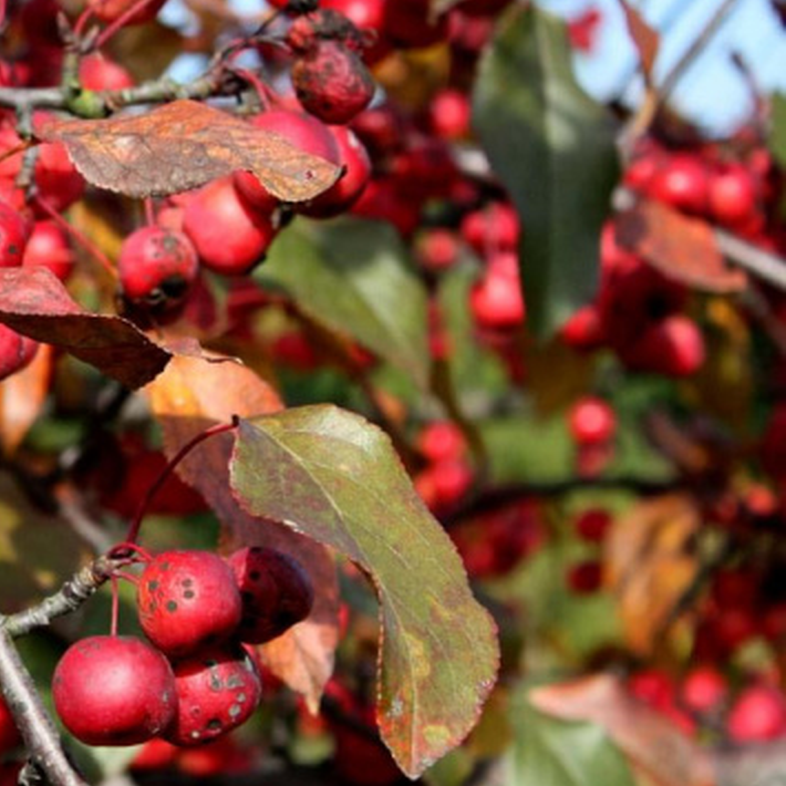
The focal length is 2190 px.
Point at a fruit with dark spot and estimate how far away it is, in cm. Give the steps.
Pixel: (213, 696)
Opposite edges: (173, 742), (249, 656)
Span in pixels = sqrt((249 - 173)**2 + (742 - 656)**2) = 115 px
Physical span ~ 1.3 cm
Distance = focal length * physical span / span in pixels = 2190 * 1.3 / 115 = 24.8 cm
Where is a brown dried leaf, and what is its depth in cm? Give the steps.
Pixel: (209, 477)
Opposite edges: (182, 357), (319, 698)
Span in pixels = sqrt((319 - 182)**2 + (698 - 357)**2) = 367 px
Physical span ~ 4.9 cm
Distance = focal length * physical span / span in pixels = 2190 * 4.9 / 367 = 29.2 cm
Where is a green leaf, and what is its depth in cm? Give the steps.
Pixel: (393, 552)
Opposite edges: (291, 410), (472, 725)
Span in pixels = sqrt((472 - 291)**2 + (725 - 410)**2) = 363 px
Physical span ~ 3.9 cm
Distance = focal length * physical span / span in pixels = 2190 * 3.9 / 363 = 23.5 cm
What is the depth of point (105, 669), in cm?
24.2
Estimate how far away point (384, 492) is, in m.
0.246
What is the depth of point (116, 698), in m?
0.240
